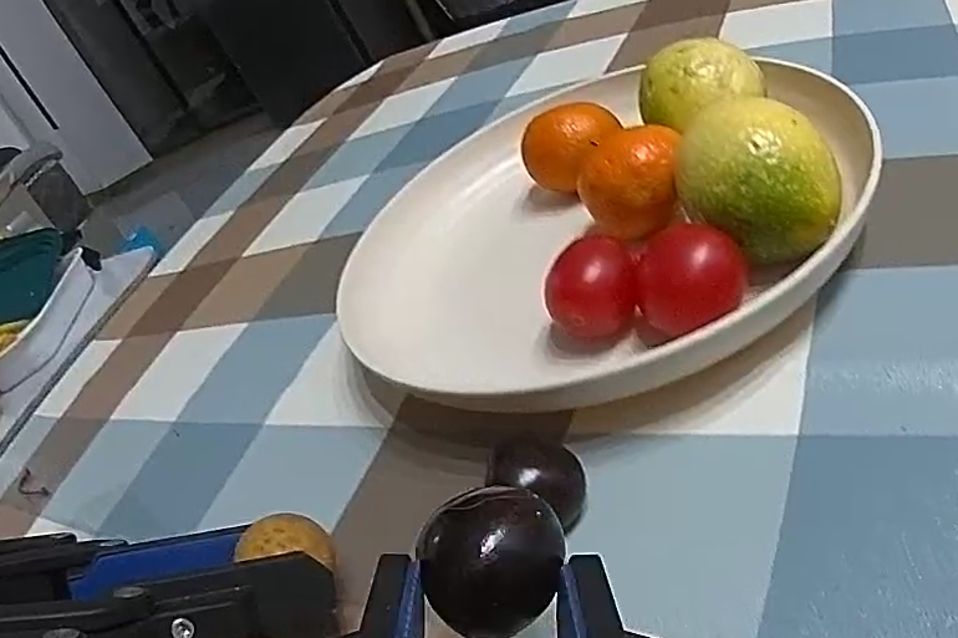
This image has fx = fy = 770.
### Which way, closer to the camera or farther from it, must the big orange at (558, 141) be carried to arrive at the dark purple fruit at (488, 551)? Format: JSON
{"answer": "closer"}

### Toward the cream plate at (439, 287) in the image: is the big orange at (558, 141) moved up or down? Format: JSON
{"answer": "down"}

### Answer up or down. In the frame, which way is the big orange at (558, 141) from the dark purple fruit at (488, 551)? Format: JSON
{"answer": "up"}

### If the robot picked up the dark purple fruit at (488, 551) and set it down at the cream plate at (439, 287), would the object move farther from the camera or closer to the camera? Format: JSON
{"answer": "farther"}

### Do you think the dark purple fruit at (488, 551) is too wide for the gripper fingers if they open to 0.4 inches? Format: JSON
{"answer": true}

